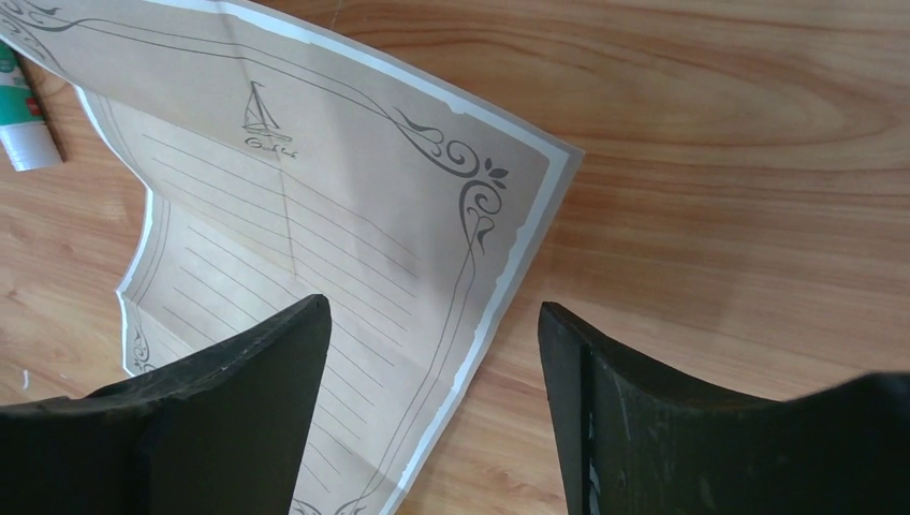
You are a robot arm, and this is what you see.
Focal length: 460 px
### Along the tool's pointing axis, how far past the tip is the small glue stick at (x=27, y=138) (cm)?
about 11 centimeters

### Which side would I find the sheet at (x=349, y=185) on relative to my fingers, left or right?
left

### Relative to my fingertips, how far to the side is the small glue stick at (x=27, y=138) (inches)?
left 8 inches

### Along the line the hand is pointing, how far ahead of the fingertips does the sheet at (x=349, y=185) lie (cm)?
about 3 centimeters

